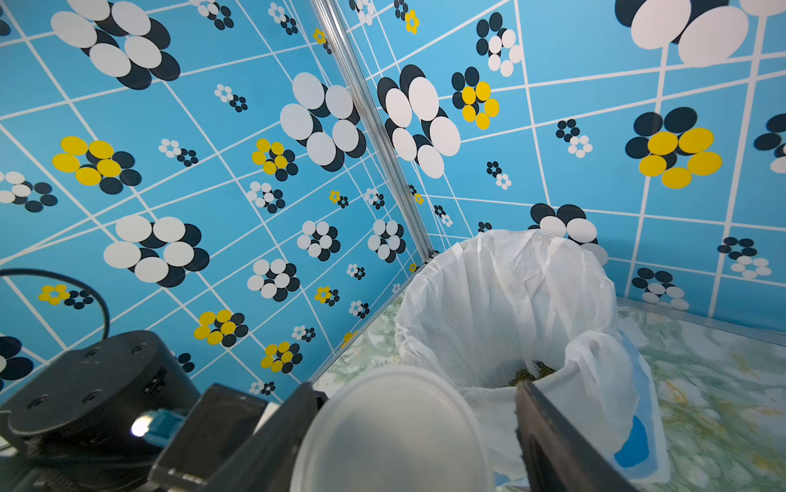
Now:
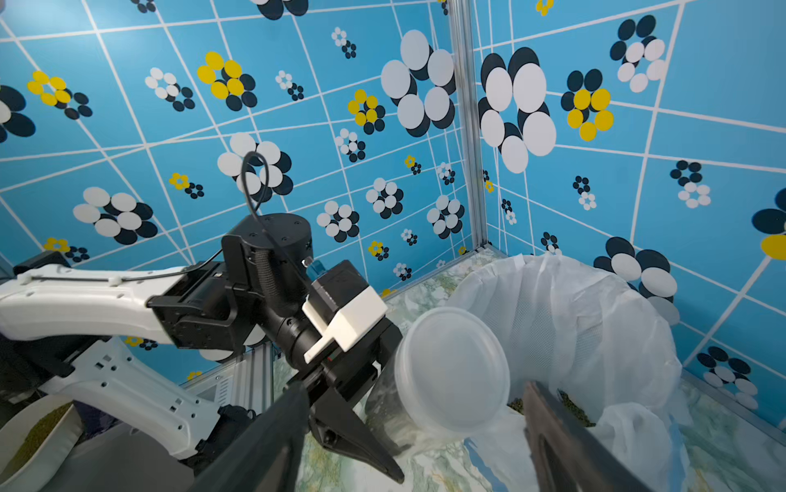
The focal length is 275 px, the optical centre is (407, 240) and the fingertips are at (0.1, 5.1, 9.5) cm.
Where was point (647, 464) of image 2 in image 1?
[615, 383]
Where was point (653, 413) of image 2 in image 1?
[604, 333]
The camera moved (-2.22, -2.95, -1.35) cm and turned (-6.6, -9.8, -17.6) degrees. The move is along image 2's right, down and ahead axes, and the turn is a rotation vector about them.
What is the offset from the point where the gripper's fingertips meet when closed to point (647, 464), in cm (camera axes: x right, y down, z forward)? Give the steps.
Same point in image 1: (615, 383)
Lens distortion: small, but non-square pixels can throw off triangulation
Depth ≈ 21.2 cm
Right of the camera ≈ 18.5 cm
Down from the camera ≈ 16.2 cm
From the fingertips = (right, down, depth) − fingertips = (18.5, 16.2, 21.2) − (0.1, 5.1, 9.5) = (18.4, 11.1, 11.7) cm
Between the fingers? no
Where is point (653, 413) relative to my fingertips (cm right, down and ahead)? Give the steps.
Same point in image 1: (604, 333)
Lens distortion: small, but non-square pixels can throw off triangulation
Depth ≈ 22.5 cm
Right of the camera ≈ 20.1 cm
Down from the camera ≈ 13.3 cm
From the fingertips = (right, down, depth) − fingertips = (20.1, 13.3, 22.5) − (0.1, 5.1, 9.5) = (20.0, 8.2, 13.0) cm
Between the fingers? no
